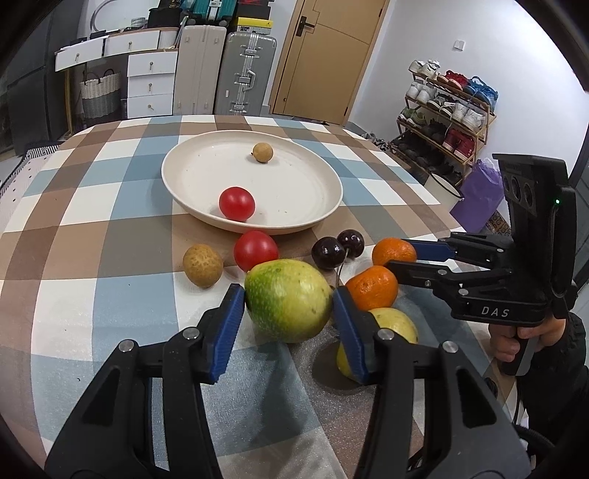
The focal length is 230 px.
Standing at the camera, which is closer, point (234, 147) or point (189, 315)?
point (189, 315)

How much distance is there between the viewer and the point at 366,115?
2.60 meters

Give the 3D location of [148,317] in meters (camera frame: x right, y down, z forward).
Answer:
(-0.109, 0.067, 0.143)

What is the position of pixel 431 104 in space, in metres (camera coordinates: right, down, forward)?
(1.155, -1.022, 1.350)

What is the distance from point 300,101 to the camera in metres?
2.46

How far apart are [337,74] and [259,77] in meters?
1.28

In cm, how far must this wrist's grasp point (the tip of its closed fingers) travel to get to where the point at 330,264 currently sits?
9.3

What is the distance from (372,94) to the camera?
2408 mm

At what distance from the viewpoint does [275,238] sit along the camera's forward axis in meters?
0.24

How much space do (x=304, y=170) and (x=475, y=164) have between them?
1601 millimetres

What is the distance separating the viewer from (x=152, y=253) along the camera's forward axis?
0.608 feet

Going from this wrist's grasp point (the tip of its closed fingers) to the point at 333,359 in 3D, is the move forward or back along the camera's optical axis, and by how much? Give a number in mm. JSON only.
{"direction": "forward", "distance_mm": 28}

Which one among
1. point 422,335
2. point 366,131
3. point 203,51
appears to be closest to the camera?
point 422,335

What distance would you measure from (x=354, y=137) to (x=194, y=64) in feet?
5.36

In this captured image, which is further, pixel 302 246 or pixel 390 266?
pixel 302 246

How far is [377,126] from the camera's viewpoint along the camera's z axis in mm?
2439

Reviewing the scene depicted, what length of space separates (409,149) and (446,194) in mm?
711

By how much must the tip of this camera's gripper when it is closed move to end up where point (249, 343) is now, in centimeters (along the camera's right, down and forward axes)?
(-2.9, 4.9, 2.3)

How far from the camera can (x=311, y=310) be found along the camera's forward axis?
0.11 m

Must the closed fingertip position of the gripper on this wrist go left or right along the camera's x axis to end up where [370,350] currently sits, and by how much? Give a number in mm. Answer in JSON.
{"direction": "right", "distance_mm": 29}

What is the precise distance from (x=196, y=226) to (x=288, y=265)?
0.461 ft

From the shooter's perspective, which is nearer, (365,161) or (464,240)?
(464,240)

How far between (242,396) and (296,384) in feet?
0.13

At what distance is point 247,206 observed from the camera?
226mm

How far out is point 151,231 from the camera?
0.20 metres

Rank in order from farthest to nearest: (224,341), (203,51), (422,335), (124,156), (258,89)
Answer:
1. (258,89)
2. (203,51)
3. (124,156)
4. (422,335)
5. (224,341)

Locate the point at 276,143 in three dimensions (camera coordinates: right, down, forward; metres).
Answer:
(-0.020, -0.150, 0.370)
